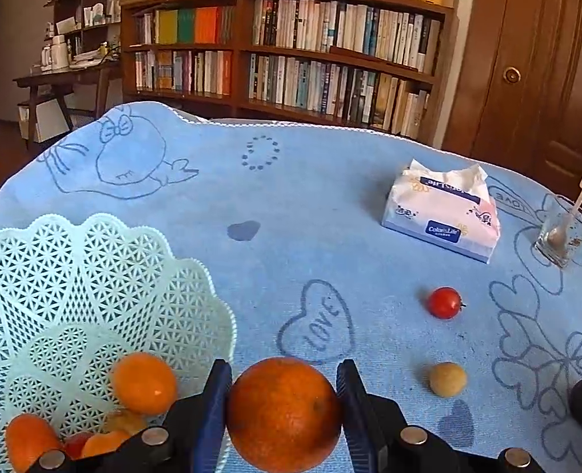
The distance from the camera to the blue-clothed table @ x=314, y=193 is 40.9 cm.
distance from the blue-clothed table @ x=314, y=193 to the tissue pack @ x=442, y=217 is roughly 14.9 cm
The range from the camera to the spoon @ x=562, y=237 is 35.4 cm.
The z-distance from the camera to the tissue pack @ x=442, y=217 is 33.9 cm.
